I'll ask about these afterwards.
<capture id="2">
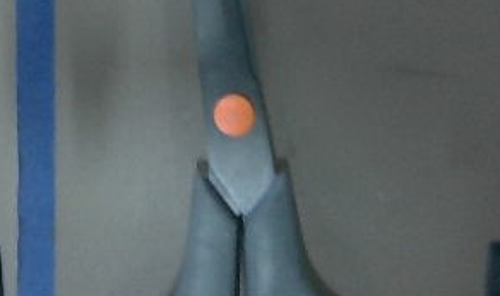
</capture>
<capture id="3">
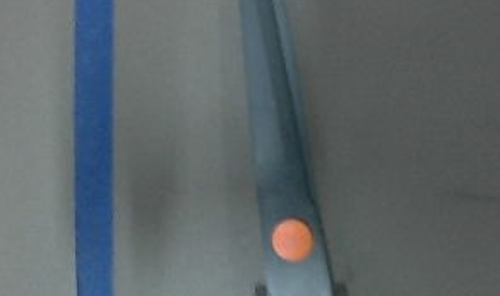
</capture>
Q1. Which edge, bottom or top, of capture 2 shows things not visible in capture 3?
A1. bottom

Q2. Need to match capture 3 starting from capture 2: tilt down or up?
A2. up

